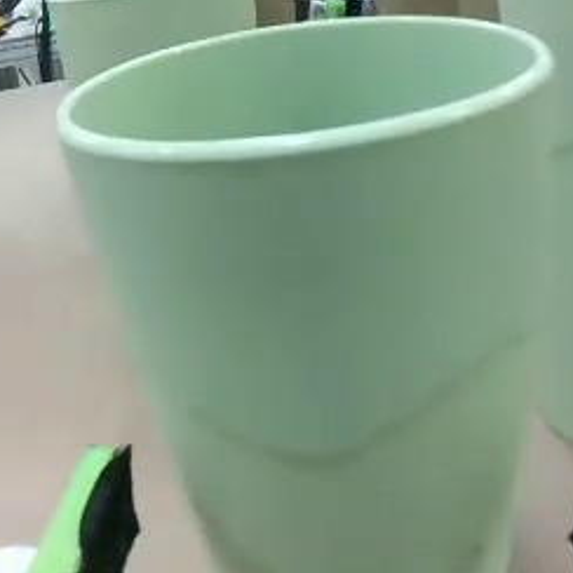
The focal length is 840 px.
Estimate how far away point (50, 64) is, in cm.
231.3
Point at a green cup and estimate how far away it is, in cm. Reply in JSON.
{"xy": [313, 198], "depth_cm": 11.3}
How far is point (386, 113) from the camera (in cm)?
18.8
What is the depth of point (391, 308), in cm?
12.3
